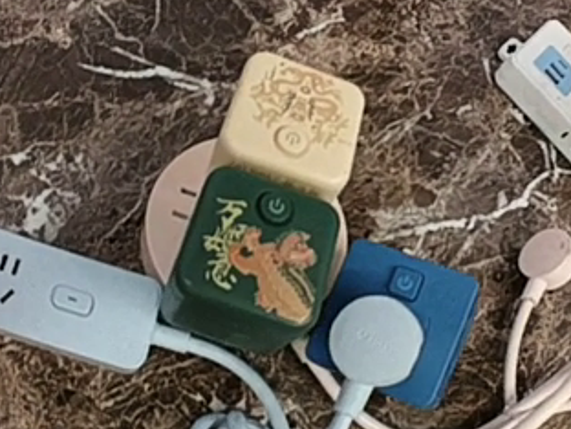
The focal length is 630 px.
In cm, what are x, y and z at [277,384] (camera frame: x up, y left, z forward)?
(-8.4, 0.4, 30.6)

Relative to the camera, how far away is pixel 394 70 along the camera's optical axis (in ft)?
1.339

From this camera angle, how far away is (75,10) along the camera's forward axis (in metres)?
0.357

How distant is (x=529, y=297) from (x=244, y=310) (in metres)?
0.198

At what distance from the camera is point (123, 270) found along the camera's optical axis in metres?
0.277

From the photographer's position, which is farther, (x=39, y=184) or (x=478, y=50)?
(x=478, y=50)

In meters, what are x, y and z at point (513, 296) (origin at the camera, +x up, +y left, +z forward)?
(-0.051, -0.138, 0.364)

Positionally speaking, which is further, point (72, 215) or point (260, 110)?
point (72, 215)

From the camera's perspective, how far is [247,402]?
298mm

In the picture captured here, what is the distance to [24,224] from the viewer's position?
0.300 metres

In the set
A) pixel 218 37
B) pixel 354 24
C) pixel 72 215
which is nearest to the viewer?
pixel 72 215

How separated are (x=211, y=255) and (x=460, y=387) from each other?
0.179 metres

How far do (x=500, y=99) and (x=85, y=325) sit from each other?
0.318 metres

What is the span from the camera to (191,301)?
0.230 meters

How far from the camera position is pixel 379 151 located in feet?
1.241

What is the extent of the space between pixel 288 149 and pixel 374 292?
0.070m

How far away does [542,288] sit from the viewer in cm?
34.9

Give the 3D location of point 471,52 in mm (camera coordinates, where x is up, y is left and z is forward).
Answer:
(118, -137, 438)

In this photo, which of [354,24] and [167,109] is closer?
[167,109]

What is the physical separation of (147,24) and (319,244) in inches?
7.97

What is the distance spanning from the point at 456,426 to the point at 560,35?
0.974 feet

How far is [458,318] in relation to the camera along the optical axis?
9.89 inches

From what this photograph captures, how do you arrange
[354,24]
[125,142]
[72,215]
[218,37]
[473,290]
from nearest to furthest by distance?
[473,290] → [72,215] → [125,142] → [218,37] → [354,24]
